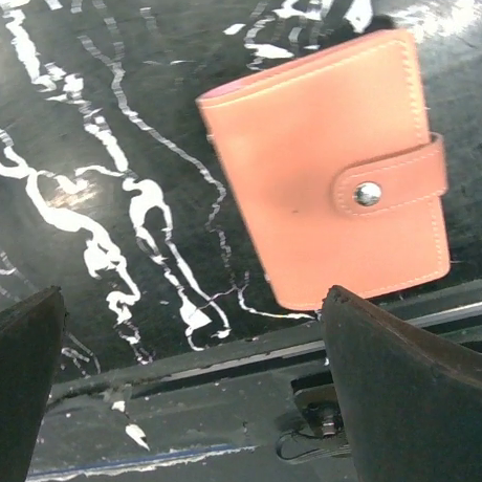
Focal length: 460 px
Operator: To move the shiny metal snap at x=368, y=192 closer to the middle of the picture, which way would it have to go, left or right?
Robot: left
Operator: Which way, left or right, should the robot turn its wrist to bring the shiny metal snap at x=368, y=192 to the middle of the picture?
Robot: right
